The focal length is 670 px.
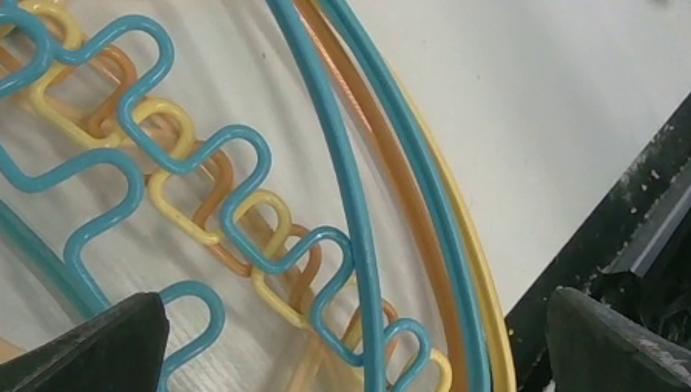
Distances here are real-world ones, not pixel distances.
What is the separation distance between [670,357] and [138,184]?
16.2 cm

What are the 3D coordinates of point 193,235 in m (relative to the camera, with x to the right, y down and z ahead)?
(-0.052, 0.014, 0.229)

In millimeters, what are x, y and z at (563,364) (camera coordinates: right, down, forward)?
(44, 34, 133)

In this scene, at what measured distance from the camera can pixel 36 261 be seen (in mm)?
225

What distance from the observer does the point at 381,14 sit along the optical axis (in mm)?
336

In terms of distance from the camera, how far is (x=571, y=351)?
12.8 centimetres

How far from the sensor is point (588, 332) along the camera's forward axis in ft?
0.387

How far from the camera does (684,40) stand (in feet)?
1.627

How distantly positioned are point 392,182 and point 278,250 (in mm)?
87

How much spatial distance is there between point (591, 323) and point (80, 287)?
0.174 metres

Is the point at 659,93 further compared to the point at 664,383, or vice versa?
the point at 659,93

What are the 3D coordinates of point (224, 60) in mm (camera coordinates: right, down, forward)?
(-51, -56, 283)

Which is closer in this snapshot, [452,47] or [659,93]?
[452,47]

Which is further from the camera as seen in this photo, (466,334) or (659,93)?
(659,93)

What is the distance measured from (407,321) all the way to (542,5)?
0.244 m

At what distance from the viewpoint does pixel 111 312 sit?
124 millimetres

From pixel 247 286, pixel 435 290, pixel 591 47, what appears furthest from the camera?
pixel 591 47

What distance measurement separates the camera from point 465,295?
0.917ft

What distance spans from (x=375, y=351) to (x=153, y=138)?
0.108m

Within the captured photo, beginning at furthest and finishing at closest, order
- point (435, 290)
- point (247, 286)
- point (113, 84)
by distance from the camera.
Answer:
point (435, 290), point (247, 286), point (113, 84)

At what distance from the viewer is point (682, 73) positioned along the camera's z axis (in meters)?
0.485

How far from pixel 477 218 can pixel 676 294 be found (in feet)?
0.525

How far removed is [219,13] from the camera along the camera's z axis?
28.7 cm
